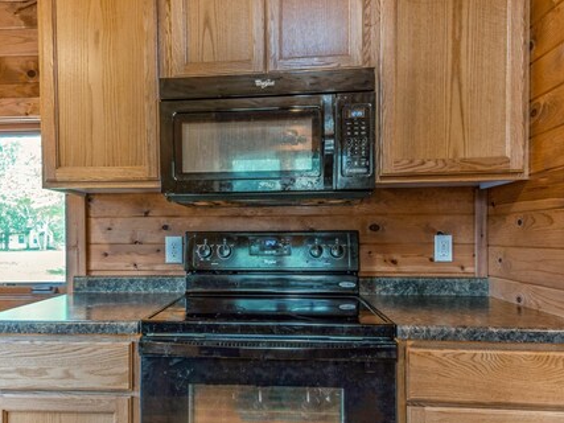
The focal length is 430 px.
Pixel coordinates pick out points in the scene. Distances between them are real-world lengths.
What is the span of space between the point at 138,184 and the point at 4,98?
1041mm

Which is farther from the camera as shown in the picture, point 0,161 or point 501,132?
point 0,161

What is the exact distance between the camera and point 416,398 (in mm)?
1228

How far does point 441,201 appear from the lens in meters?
1.88

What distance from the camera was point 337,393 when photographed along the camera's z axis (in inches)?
48.2

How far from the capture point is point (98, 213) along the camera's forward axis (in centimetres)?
191

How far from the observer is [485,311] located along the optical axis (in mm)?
1488

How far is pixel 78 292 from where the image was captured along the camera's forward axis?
1848 millimetres

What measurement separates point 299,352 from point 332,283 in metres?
0.48

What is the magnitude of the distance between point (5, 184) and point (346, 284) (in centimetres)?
180

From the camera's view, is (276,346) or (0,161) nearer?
(276,346)

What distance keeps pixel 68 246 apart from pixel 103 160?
549mm

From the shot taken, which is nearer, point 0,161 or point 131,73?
point 131,73

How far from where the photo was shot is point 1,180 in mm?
2137

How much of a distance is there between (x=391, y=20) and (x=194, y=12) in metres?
0.70

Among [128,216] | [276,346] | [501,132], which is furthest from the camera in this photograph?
[128,216]

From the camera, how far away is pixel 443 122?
1551 mm

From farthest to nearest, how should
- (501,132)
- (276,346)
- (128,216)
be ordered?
(128,216) → (501,132) → (276,346)

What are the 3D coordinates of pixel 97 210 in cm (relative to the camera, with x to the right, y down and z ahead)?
(-85, 0, 191)

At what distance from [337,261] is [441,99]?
68 cm

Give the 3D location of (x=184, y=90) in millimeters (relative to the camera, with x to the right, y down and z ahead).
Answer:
(-344, -420, 1497)

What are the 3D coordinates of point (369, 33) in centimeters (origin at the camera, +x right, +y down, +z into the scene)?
(30, -62, 157)

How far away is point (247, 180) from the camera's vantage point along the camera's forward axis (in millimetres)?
1491
